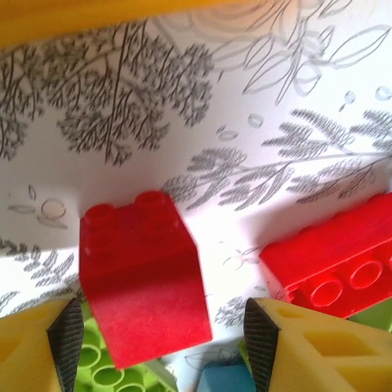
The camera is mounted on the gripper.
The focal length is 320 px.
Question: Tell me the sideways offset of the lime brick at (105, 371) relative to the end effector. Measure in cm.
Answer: Left by 2.3 centimeters

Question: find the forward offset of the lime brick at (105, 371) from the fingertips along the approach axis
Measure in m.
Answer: 0.015 meters

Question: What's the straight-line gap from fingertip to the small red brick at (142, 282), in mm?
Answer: 19 millimeters

